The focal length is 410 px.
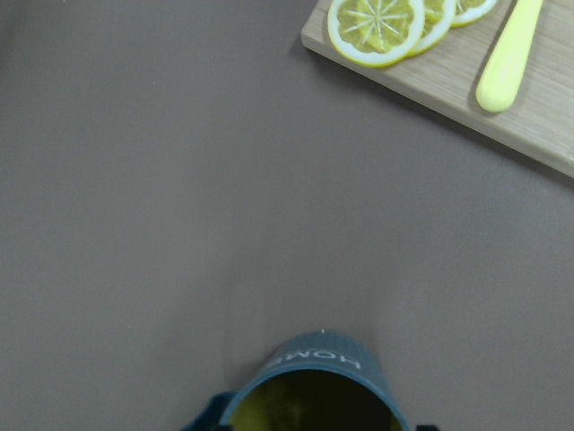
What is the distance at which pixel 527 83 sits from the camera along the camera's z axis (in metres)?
0.248

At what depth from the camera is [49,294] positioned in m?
0.292

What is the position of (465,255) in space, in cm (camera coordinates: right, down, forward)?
(11.1, 2.6, 25.9)

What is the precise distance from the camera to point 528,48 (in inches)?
9.57

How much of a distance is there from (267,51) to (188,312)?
186mm

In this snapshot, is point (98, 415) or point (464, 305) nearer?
point (464, 305)

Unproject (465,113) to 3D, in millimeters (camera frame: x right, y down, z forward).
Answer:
(108, -61, 252)

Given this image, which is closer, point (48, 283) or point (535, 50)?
point (535, 50)

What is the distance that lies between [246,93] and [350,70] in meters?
0.073

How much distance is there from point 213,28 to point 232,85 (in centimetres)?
4.6

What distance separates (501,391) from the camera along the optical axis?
248 mm

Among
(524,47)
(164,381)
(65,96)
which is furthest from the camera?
(65,96)

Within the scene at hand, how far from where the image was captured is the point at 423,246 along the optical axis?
0.862 feet

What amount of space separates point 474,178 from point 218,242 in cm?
17.1

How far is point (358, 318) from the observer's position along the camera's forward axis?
0.864 feet

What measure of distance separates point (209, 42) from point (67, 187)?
0.145 meters

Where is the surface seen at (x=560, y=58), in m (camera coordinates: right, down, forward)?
(0.163, -0.093, 0.247)

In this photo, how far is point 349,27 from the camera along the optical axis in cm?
25.9

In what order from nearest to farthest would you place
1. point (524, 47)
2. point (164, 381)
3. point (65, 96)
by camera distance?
point (524, 47)
point (164, 381)
point (65, 96)

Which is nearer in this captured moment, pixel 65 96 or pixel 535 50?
pixel 535 50

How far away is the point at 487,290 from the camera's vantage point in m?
0.255

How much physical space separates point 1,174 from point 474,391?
0.357 meters

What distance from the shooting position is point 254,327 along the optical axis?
0.271 m
